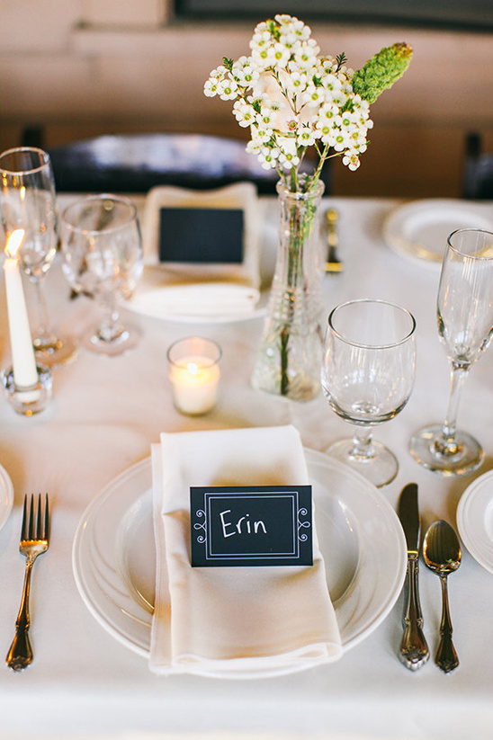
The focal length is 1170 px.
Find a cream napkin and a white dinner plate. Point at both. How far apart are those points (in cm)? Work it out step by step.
Cream napkin: pixel (232, 594), depth ≈ 92.8 cm
White dinner plate: pixel (337, 528), depth ≈ 100.9 cm
Offset across the image ≈ 9.9 cm
Depth offset = 100.9 − 92.8 = 8.1 cm
Total distance = √(offset across the image² + depth offset²) = √(9.9² + 8.1²) = 12.8 cm
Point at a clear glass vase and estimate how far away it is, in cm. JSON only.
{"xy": [293, 303], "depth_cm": 112.2}
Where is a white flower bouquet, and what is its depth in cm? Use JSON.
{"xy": [303, 98], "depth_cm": 94.6}
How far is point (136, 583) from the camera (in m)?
0.961
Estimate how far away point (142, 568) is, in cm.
97.7
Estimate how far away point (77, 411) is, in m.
1.149
